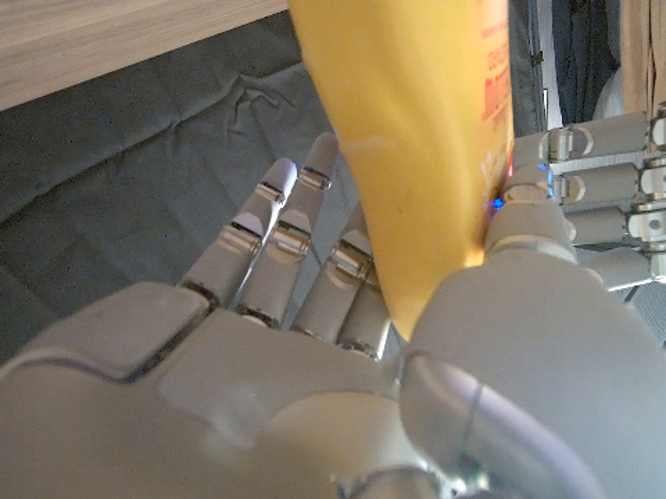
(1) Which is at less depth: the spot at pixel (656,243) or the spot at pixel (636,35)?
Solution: the spot at pixel (656,243)
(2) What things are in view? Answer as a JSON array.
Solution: ["yellow container with red lettering", "two grey robotic hands", "dark grey fabric", "wooden surface"]
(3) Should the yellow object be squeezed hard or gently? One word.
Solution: Gently
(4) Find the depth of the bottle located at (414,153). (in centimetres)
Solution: 7.9 centimeters
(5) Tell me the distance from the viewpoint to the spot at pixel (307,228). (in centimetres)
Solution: 11.7 centimeters
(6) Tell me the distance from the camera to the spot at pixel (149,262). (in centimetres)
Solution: 46.9 centimeters
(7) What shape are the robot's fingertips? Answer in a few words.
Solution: Rounded and tapered
